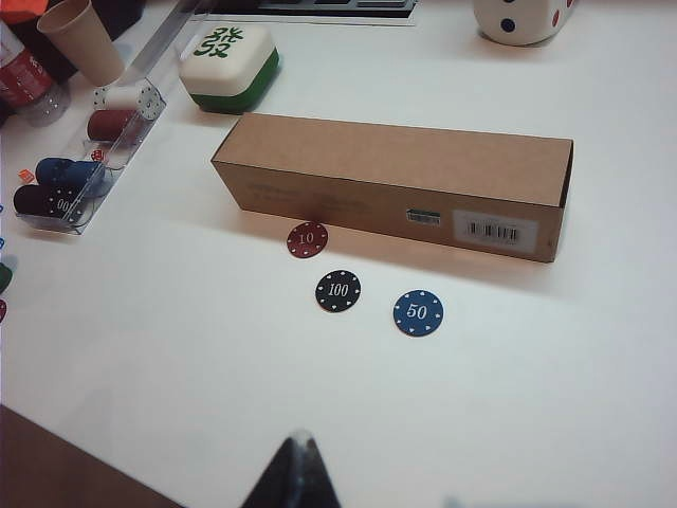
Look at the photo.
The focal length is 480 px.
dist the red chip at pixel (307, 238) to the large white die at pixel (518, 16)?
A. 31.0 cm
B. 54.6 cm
A.

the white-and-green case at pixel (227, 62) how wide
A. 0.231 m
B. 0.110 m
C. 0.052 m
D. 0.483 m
B.

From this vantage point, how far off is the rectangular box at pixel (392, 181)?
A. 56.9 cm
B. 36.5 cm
B.

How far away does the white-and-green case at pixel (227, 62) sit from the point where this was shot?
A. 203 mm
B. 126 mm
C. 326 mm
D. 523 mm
D.

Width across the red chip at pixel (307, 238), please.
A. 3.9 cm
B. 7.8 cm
A.

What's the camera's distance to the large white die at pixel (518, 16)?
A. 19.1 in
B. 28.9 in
A.

